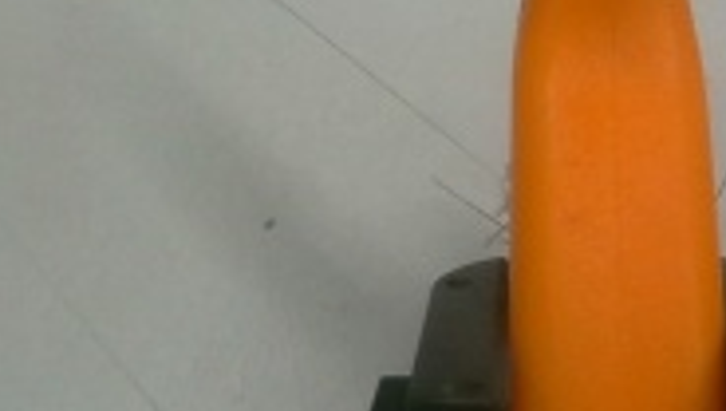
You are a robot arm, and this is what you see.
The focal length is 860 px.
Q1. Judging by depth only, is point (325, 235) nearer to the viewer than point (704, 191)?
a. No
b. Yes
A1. a.

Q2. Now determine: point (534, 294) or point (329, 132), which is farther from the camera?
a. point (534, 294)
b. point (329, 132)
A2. b.

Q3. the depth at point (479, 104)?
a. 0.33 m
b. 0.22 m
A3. b.

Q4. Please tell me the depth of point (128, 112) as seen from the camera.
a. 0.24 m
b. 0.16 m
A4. a.

